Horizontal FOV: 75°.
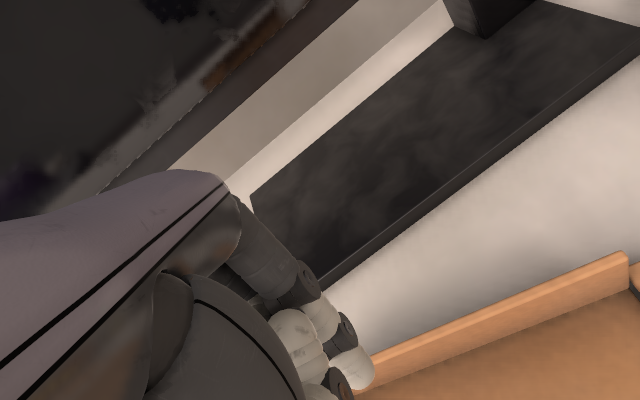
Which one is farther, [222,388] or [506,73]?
[506,73]

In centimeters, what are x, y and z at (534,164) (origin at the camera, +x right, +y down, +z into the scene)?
(16.2, -2.7, 31.8)

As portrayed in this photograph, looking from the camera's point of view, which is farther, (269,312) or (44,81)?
(44,81)

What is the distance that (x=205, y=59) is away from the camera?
0.36 meters

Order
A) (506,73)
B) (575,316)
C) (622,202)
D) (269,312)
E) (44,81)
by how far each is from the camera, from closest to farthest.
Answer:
(269,312)
(575,316)
(622,202)
(44,81)
(506,73)

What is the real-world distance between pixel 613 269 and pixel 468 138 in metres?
0.17

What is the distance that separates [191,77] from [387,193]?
19.9 cm

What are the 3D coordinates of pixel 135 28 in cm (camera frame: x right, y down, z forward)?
(-14.6, -13.6, 33.3)

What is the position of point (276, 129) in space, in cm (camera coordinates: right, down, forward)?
(-14.8, -24.1, 143.5)

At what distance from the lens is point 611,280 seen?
211 millimetres

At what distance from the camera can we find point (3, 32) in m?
0.31

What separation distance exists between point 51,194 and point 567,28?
1.579 ft

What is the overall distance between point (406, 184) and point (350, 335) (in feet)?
0.75

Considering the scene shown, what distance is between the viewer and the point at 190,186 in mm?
105

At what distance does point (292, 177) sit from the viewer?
1.552ft

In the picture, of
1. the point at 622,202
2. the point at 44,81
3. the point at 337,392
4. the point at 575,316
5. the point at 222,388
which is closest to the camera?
the point at 222,388

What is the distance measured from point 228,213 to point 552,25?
0.38 metres

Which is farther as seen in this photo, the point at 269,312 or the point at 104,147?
the point at 104,147

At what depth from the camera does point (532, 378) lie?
0.23 meters

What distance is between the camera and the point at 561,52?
0.34m

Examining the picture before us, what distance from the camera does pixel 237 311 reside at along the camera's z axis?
7.9cm

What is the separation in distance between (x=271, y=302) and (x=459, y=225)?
0.22 meters

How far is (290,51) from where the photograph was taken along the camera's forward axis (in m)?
0.39
